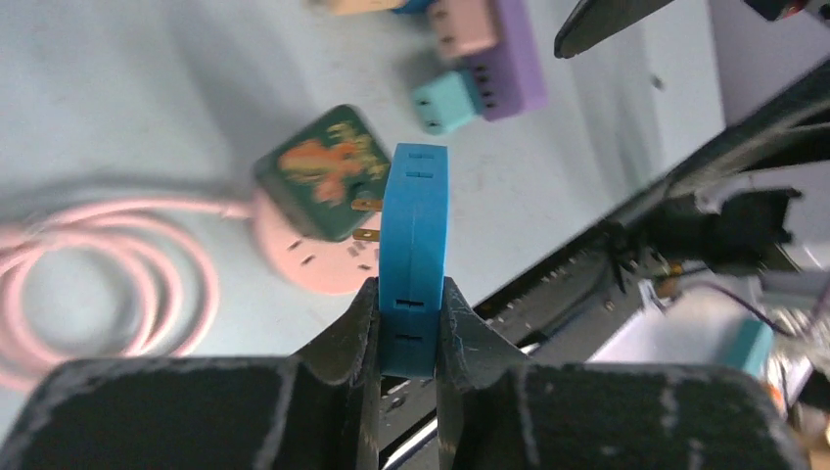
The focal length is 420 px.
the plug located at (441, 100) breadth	43 mm
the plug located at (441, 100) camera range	322 mm
